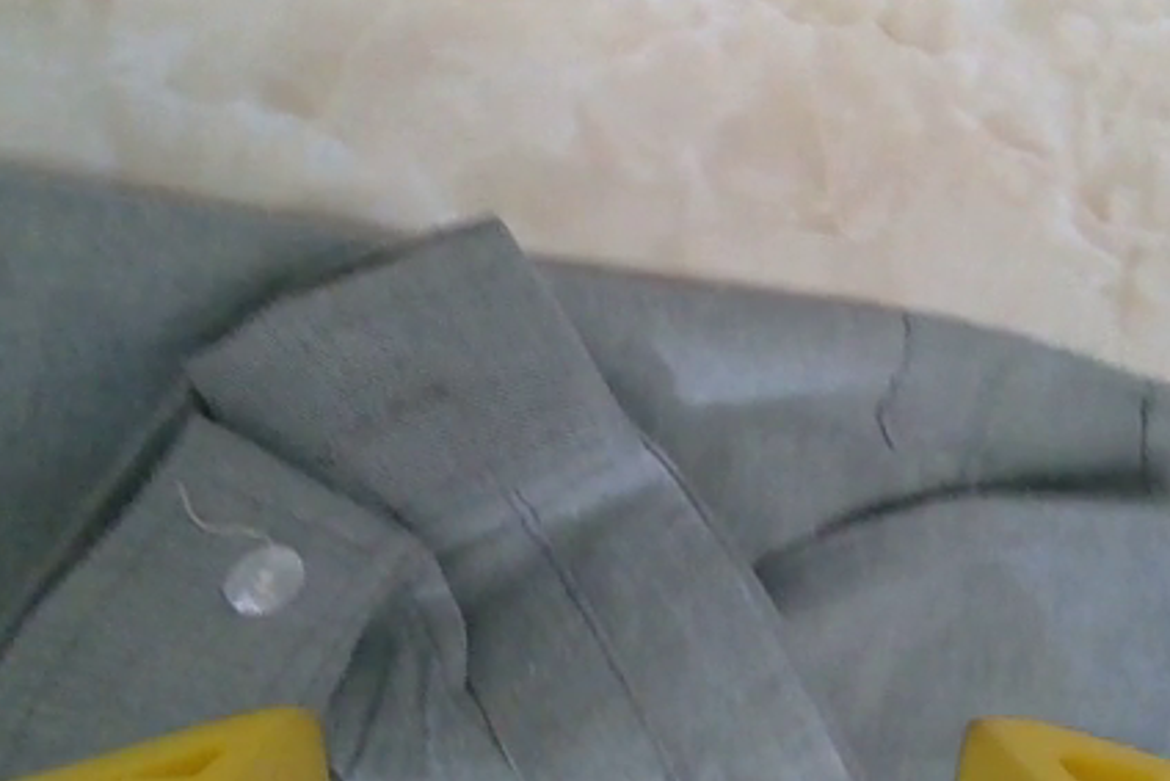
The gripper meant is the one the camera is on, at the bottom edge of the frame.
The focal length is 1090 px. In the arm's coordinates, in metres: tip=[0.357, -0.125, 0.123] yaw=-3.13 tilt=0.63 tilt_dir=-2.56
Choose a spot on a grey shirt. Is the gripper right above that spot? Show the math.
Grey shirt: pixel (680, 567)
Going straight down, the gripper lands at: (390, 562)
Offset right in the image ~ 0.045 m
Offset up in the image ~ -0.007 m
Image right, in the arm's axes = (cos(yaw), sin(yaw)) = (cos(-3.13), sin(-3.13)) = (-1.000, -0.012)
Image up, in the arm's axes = (-sin(yaw), cos(yaw)) = (0.012, -1.000)
Move = offset right * image right + offset up * image up = 0.045 * (-1.000, -0.012) + (-0.007) * (0.012, -1.000) = (-0.045, 0.006) m
New position = tip + move = (0.357, -0.125) + (-0.045, 0.006) = (0.312, -0.119) m
Length of the move = sqrt((-0.045)**2 + 0.006**2) = 0.045 m
Lined up (within 0.02 m)? 0.045 >= 0.02, so no
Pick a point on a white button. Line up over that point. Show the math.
White button: pixel (269, 575)
Going straight down, the gripper lands at: (390, 562)
Offset right in the image ~ -0.016 m
Offset up in the image ~ 0.000 m
Image right, in the arm's axes = (cos(yaw), sin(yaw)) = (cos(-3.13), sin(-3.13)) = (-1.000, -0.012)
Image up, in the arm's axes = (-sin(yaw), cos(yaw)) = (0.012, -1.000)
Move = offset right * image right + offset up * image up = -0.016 * (-1.000, -0.012) + 0.000 * (0.012, -1.000) = (0.016, 0.000) m
New position = tip + move = (0.357, -0.125) + (0.016, 0.000) = (0.373, -0.125) m
Length of the move = sqrt(0.016**2 + 0.000**2) = 0.016 m
Lined up already (within 0.02 m)? 0.016 < 0.02, so yes
